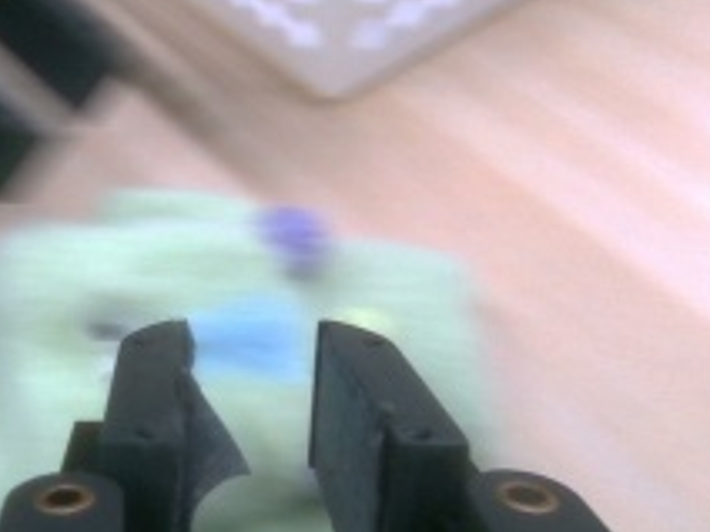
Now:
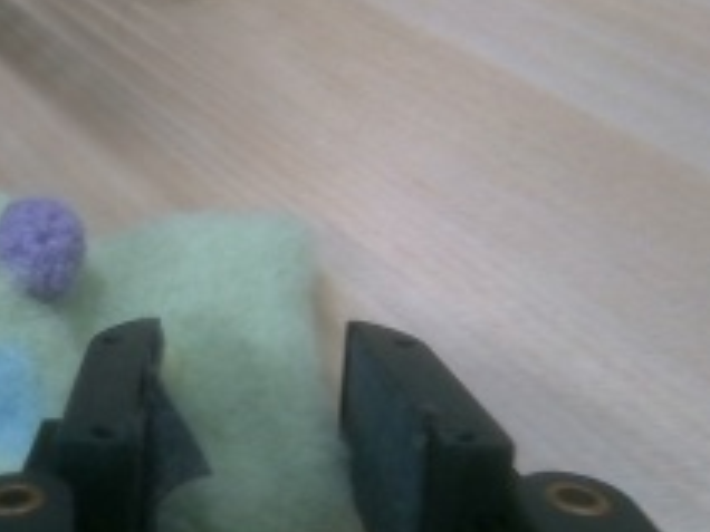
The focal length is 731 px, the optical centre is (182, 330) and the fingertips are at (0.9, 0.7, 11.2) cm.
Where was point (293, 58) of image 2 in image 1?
[404, 168]
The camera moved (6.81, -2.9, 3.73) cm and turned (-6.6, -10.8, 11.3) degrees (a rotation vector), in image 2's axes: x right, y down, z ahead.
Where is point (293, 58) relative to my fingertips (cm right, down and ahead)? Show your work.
Match in image 1: (404, 168)
Lens distortion: small
With the camera's turn undone = (404, 168) rotated by (6.6, 10.8, -11.3) degrees = (526, 0)
Disparity in x = 526 - 293 = 233 px
Pixels from centre = 526 - 182 = 344 px
Depth = (focal length * move right - pixels from centre * move ahead) / disparity = (731 * 6.81 - 344 * 3.73) / 233 = (4978.11 - 1283.12) / 233 = 3694.99 / 233 = 15.9 cm
Right of the camera = (x - centre x) * depth / focal length = (293 - 182) * 15.9 / 731 = 2.4 cm
Down from the camera = (y - centre y) * depth / focal length = (58 - 330) * 15.9 / 731 = -5.9 cm
Offset = (right, down, depth) - fingertips = (2.4, -5.9, 15.9) - (0.9, 0.7, 11.2) = (1.5, -6.6, 4.7) cm
Between the fingers? no
